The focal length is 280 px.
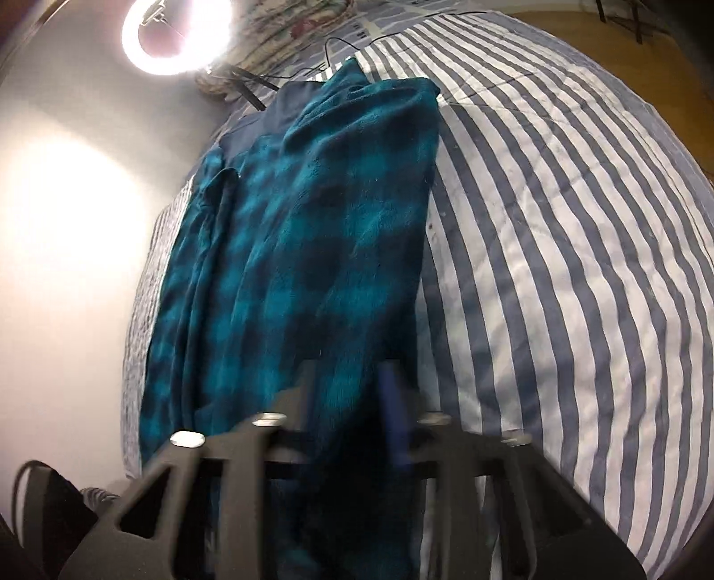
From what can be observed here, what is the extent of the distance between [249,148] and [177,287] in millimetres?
247

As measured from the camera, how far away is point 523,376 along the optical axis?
115mm

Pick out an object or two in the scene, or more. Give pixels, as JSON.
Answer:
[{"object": "ring light", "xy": [176, 35]}]

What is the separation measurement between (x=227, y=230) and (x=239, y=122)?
0.366m

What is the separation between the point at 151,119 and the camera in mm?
648

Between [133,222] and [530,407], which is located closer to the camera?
[530,407]

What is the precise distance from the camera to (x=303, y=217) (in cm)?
18.8

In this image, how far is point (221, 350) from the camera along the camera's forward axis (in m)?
0.238

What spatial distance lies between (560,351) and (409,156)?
160 millimetres

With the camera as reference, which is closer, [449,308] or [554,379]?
[554,379]

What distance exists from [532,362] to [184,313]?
12.76 inches

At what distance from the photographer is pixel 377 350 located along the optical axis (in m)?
0.149

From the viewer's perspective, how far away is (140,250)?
2.047 ft

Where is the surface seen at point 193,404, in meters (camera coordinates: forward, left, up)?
(0.224, 0.157, -0.106)

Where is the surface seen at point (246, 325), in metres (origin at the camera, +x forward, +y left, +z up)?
(0.213, 0.086, -0.023)

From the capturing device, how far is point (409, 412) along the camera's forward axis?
87 millimetres

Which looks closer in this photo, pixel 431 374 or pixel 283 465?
pixel 283 465

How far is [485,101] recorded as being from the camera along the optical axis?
0.179 meters
